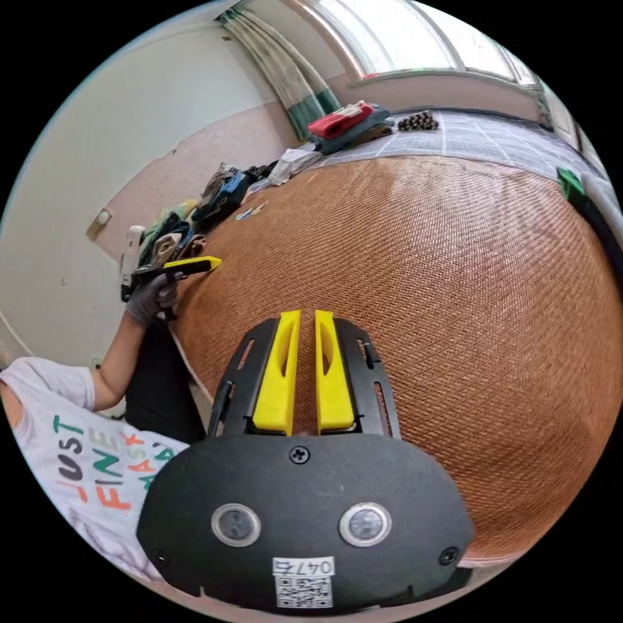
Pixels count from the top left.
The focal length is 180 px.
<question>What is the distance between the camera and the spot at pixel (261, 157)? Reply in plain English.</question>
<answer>From the lens, the spot at pixel (261, 157) is about 1168 mm away.</answer>
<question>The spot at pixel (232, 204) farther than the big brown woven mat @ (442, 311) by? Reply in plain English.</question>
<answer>Relative to the big brown woven mat @ (442, 311), the spot at pixel (232, 204) is further back by 493 mm.</answer>
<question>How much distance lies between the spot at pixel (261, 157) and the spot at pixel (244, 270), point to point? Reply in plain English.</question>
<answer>distance from the spot at pixel (261, 157) to the spot at pixel (244, 270) is roughly 1559 mm</answer>
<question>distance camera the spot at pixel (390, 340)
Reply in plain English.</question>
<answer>The camera sees the spot at pixel (390, 340) at a depth of 153 mm.</answer>
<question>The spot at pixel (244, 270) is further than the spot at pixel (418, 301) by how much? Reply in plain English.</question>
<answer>The front-to-back separation from the spot at pixel (418, 301) back to the spot at pixel (244, 270) is 168 mm.</answer>
